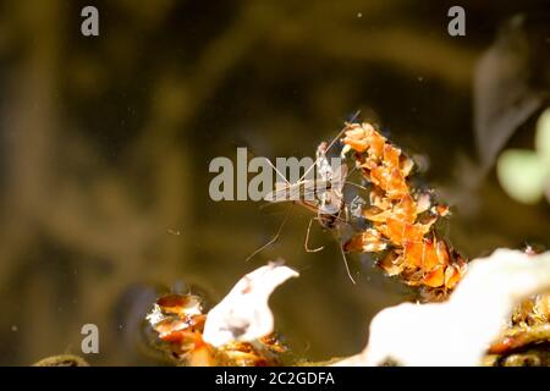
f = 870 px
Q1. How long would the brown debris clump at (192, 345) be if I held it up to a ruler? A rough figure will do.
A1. Roughly 0.02 meters.

